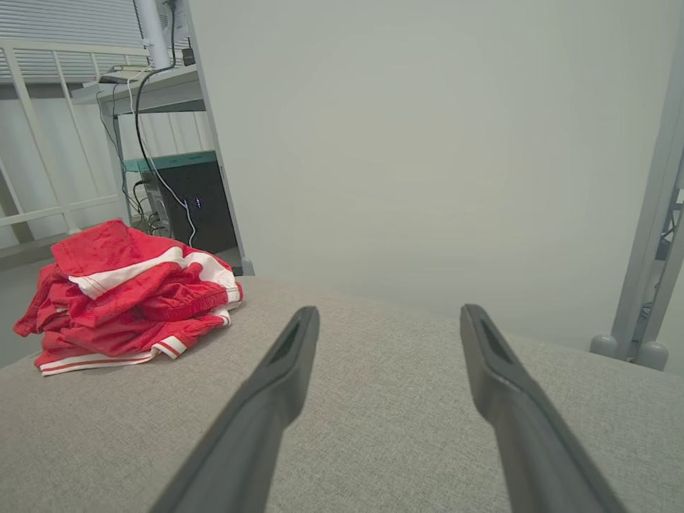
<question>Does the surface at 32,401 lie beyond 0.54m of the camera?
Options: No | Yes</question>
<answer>No</answer>
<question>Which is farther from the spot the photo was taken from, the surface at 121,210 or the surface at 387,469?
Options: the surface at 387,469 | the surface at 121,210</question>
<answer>the surface at 121,210</answer>
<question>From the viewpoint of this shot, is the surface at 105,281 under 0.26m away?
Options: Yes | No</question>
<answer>No</answer>
